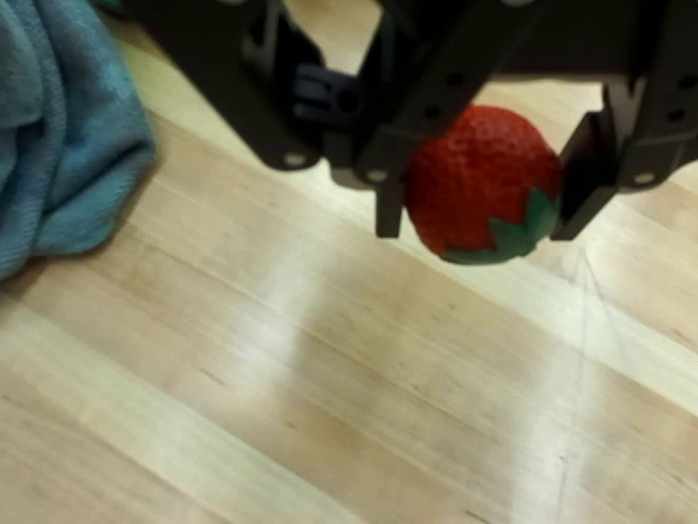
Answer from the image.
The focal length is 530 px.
Looking at this photo, what's the depth of the spot at pixel 101,128, in millimeters? -> 228 mm
What's the range from the camera to the spot at pixel 56,126, in millimeters? -> 222 mm
What distance separates the spot at pixel 361,213 from the spot at pixel 56,126, in millimeters? -> 131 mm
Distance of the spot at pixel 94,83 from the lens, in millimeters? -> 230 mm
Depth reading at the spot at pixel 82,94, in millimeters? -> 231 mm
Report the depth value at the spot at pixel 361,213. I need it in millimeters. -> 239 mm
Distance of the spot at pixel 80,71 from the lens, in millimeters? -> 230 mm
